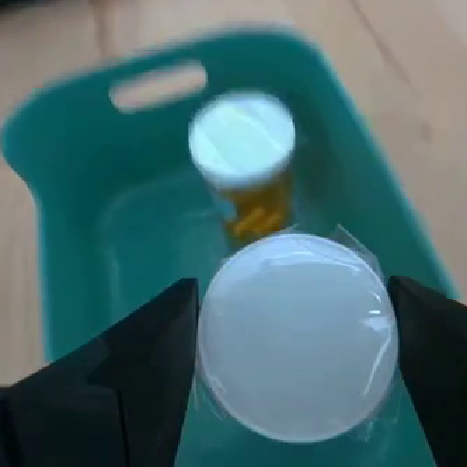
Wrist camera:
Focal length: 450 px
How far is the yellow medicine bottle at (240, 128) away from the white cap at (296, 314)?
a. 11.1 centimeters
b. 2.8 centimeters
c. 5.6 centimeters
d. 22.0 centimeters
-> a
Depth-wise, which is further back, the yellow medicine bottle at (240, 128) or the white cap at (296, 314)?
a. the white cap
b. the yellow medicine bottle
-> b
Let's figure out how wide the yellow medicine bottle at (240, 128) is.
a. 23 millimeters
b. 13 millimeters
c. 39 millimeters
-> c
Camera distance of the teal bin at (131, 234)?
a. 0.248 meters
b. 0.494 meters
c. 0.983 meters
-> a
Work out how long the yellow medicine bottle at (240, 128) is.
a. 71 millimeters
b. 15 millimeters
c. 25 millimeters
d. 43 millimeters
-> a
